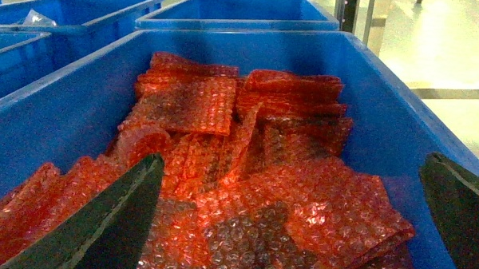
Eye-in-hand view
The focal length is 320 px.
Operator: Distance, please: fingertips to the red bubble wrap @ (194, 106). In centimeters, please. Just the number.
Robot: 32.2
